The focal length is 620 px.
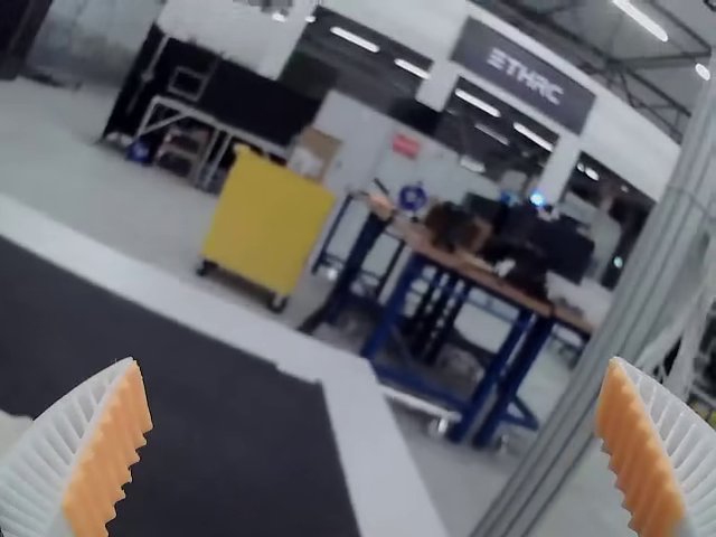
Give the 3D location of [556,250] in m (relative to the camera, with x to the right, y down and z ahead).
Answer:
(1.052, -0.176, 3.281)

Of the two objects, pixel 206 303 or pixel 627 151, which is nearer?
pixel 206 303

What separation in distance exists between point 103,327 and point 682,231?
2.936ft

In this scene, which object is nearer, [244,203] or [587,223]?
[244,203]

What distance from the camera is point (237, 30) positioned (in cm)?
586.8

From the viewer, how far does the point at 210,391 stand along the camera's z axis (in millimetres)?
757

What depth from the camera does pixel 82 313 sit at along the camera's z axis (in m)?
0.762

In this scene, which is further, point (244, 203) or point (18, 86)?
point (18, 86)

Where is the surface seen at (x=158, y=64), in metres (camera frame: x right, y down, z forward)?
(-2.236, -2.341, 5.909)

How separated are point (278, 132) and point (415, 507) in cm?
557.8

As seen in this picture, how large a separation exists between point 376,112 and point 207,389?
5318 millimetres

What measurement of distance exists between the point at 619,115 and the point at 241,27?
4.114 m

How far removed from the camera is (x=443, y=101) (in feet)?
18.644

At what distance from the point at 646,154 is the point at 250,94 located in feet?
13.811

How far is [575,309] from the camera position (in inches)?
124.08

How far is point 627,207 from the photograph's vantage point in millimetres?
5826

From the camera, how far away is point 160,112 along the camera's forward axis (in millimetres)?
5924

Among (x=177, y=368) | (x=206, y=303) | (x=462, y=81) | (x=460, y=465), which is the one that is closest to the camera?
(x=177, y=368)

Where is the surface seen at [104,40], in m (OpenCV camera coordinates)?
(-3.023, -2.788, 5.996)

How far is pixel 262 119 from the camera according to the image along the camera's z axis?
5915mm

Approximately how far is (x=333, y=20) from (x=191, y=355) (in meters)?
5.601

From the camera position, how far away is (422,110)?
18.801 feet

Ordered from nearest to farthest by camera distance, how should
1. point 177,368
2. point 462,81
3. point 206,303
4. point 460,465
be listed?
point 177,368 < point 206,303 < point 460,465 < point 462,81
